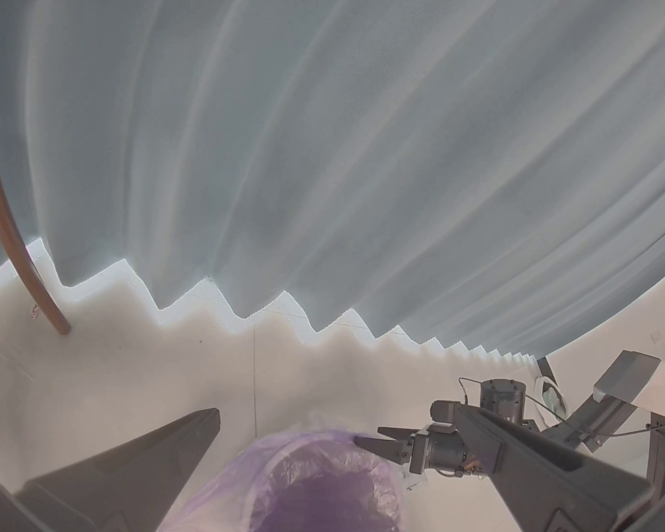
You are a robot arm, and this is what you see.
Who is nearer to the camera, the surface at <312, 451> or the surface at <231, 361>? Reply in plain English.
Of the surface at <312, 451> and the surface at <231, 361>, the shallower in depth is the surface at <312, 451>.
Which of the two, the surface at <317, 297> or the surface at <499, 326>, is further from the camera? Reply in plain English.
Ranking the surface at <317, 297> and the surface at <499, 326> by depth, the farther comes out as the surface at <499, 326>.
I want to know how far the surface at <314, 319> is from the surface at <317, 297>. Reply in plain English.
The real-world distance between the surface at <314, 319> and the surface at <317, 297> is approximately 6.3 centimetres.
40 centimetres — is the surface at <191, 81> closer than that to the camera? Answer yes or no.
yes
